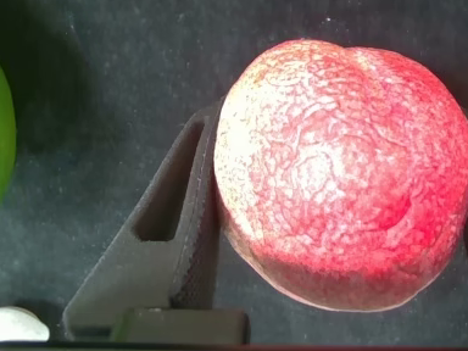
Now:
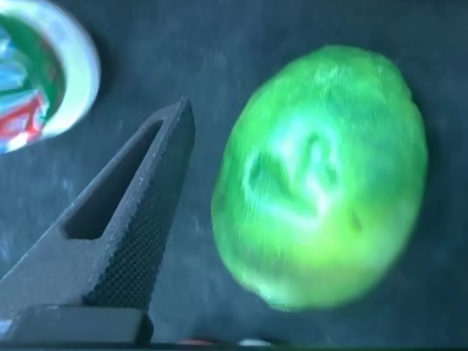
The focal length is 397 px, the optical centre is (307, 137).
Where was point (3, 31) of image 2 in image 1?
out of view
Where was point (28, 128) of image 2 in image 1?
out of view
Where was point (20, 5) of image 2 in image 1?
out of view
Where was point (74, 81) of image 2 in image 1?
out of view
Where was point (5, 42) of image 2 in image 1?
out of view
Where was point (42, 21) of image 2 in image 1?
out of view
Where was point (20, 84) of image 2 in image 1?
out of view
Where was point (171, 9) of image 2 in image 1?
out of view
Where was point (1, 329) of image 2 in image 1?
on the gripper
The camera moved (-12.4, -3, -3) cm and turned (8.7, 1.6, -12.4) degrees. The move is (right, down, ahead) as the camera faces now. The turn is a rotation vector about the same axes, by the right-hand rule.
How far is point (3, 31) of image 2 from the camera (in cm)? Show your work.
Match in image 1: out of view, so can't triangulate
Depth ≈ 11.5 cm
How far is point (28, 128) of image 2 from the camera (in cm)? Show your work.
Match in image 1: out of view, so can't triangulate
Depth ≈ 12.6 cm
